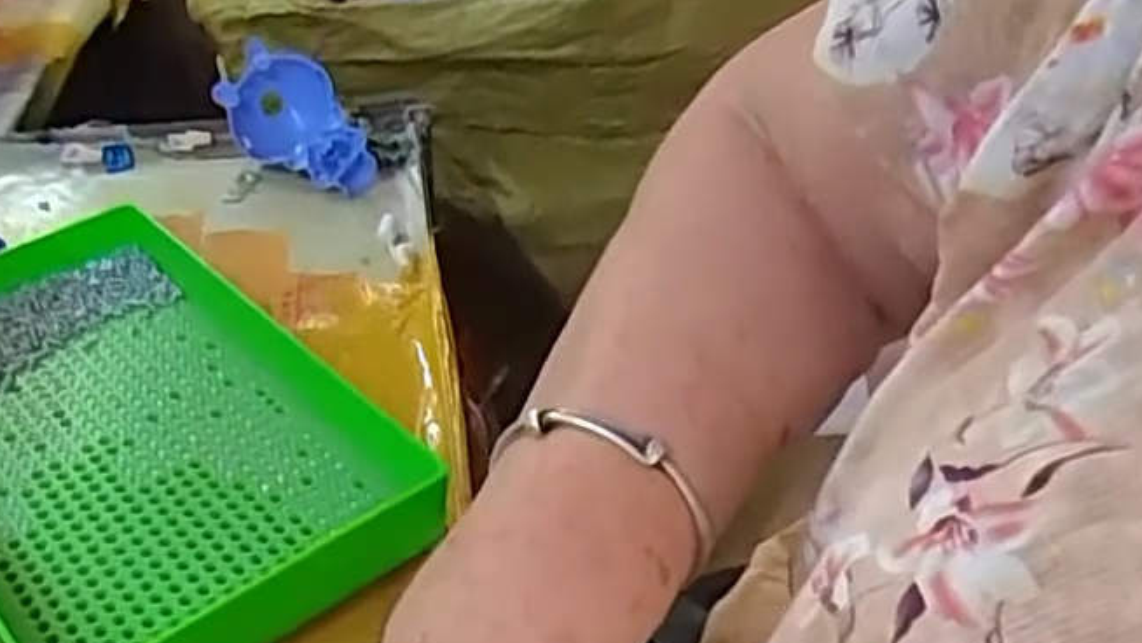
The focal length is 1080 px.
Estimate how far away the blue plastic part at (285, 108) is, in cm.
59.1
